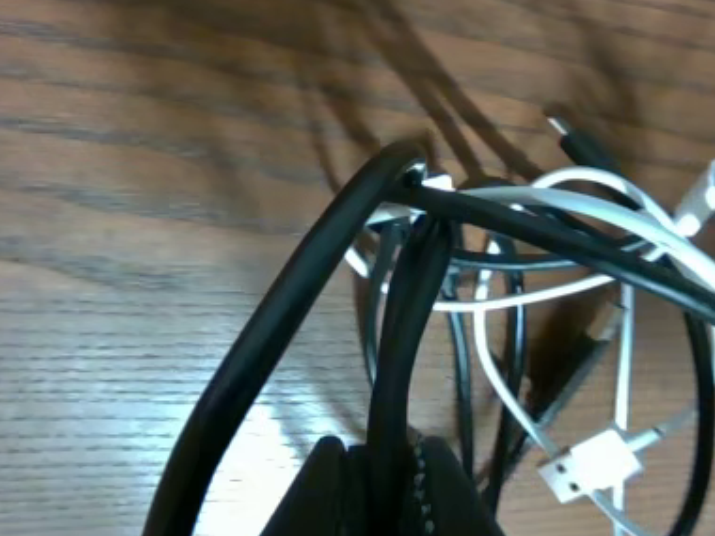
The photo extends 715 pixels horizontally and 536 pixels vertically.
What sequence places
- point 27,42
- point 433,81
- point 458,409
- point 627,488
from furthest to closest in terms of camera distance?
point 627,488
point 458,409
point 433,81
point 27,42

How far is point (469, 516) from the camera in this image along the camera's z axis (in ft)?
0.226

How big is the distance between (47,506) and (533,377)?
14.6 centimetres

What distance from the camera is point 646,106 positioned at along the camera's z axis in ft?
0.586

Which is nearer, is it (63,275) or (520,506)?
(63,275)

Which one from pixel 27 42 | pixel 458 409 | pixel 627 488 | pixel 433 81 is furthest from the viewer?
pixel 627 488

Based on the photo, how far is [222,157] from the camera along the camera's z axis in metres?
0.156

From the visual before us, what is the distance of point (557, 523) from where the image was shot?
0.215m

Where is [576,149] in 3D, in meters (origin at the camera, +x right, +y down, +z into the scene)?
(0.063, -0.034, 0.172)

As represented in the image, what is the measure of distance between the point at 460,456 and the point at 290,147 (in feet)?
0.368

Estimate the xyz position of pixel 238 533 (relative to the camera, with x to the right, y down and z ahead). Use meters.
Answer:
(-0.036, 0.080, 0.187)

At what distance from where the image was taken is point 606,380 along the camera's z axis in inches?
8.00

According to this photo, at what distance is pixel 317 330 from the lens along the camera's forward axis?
0.175 meters

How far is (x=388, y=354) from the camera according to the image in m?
0.088

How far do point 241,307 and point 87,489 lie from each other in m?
0.067

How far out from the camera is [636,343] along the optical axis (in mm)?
202

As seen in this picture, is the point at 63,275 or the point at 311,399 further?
the point at 311,399

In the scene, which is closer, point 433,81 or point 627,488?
point 433,81

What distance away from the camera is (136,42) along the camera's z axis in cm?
14.5

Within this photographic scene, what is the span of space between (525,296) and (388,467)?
10.9 centimetres

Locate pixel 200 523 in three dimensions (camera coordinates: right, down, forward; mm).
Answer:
(-46, 75, 182)

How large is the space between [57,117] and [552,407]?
0.162 meters

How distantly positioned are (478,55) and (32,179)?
0.117 metres
